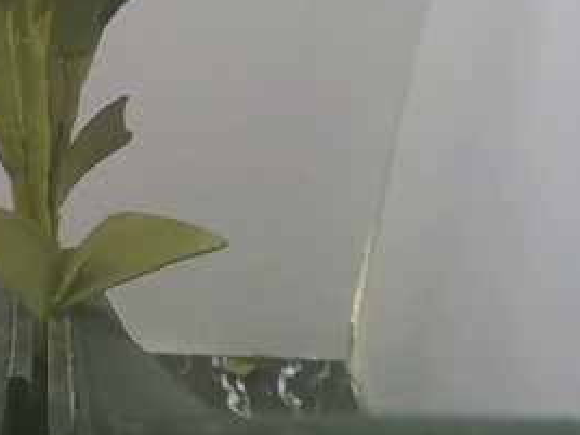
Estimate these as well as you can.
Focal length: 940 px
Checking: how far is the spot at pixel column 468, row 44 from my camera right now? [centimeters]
approx. 71.4 cm
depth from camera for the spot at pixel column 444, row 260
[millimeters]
approx. 744 mm
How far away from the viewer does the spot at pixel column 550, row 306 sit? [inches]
approx. 23.1 in
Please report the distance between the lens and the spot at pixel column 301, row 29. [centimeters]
approx. 79.9 cm
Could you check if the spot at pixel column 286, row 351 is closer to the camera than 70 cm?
no
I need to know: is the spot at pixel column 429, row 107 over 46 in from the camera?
no
